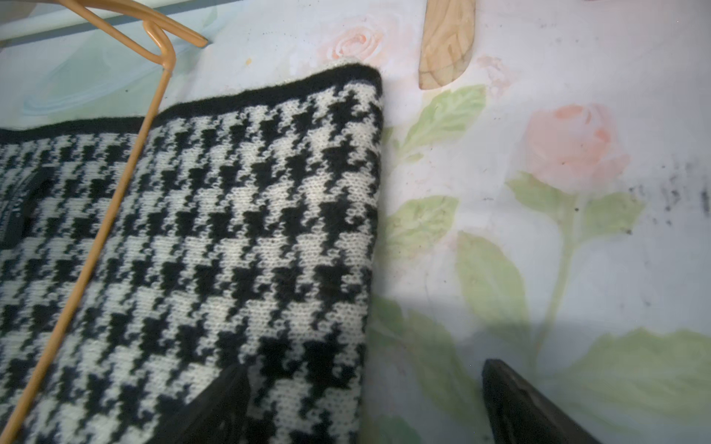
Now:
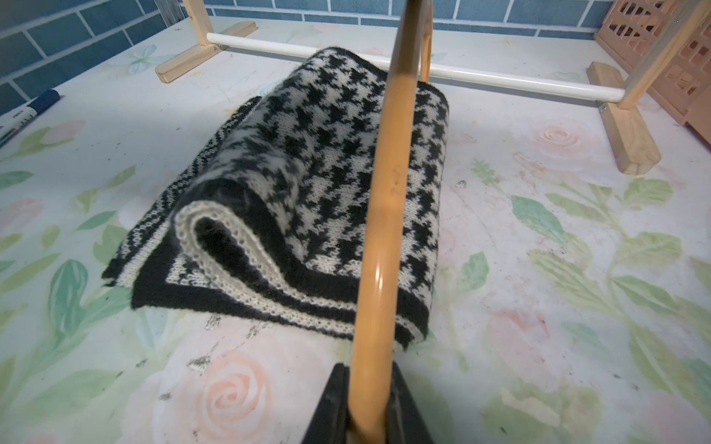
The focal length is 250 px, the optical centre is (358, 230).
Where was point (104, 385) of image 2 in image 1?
out of view
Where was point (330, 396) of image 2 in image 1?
on the gripper
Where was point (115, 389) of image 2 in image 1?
out of view
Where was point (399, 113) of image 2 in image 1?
moved
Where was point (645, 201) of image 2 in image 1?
[434, 137]
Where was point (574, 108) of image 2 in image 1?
out of view
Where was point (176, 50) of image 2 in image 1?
out of view
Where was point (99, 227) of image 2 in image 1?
out of view
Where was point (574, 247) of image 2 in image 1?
hidden
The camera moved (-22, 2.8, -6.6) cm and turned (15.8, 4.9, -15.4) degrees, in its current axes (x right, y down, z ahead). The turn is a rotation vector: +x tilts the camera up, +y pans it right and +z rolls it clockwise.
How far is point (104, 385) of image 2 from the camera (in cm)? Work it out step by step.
Match in image 1: out of view, so can't triangulate
Depth ≈ 14.5 cm
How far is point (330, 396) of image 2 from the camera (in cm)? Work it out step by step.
Match in image 1: it moves with the camera, so can't triangulate
Depth ≈ 7.4 cm
